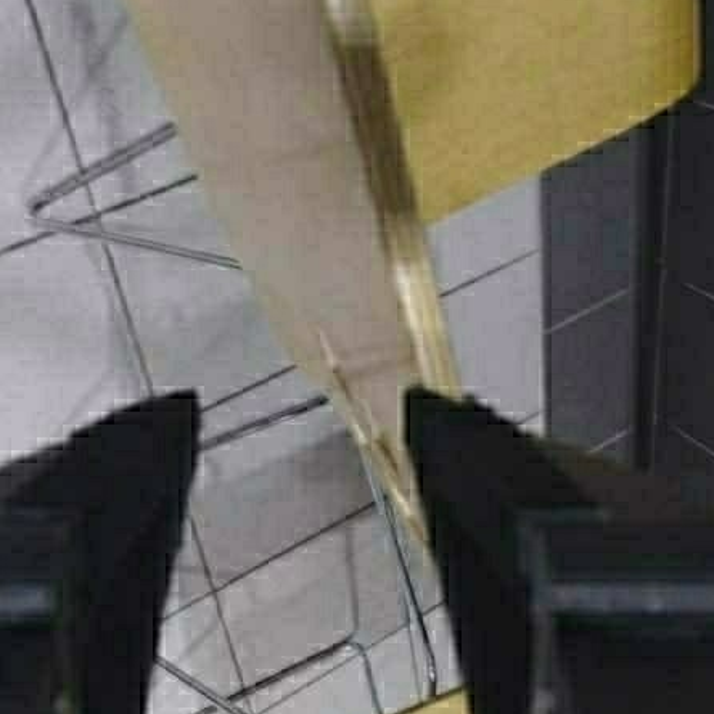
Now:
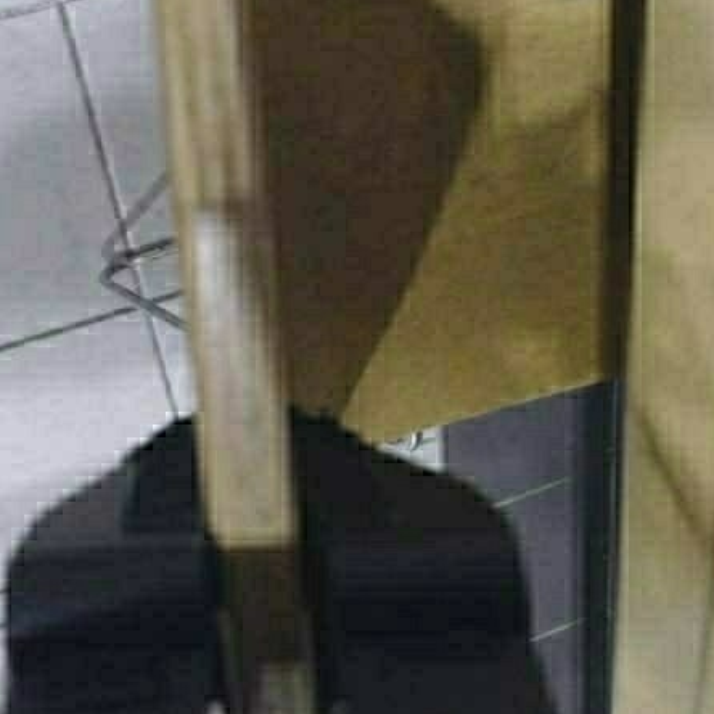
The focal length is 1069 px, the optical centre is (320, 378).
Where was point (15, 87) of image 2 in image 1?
out of view
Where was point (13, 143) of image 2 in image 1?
out of view
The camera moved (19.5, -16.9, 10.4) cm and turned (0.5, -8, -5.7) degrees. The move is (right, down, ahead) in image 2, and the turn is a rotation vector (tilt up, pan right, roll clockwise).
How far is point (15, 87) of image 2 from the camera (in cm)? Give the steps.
Match in image 1: out of view, so can't triangulate
Depth: about 75.4 cm
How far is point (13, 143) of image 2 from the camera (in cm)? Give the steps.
Match in image 1: out of view, so can't triangulate
Depth: about 76.9 cm
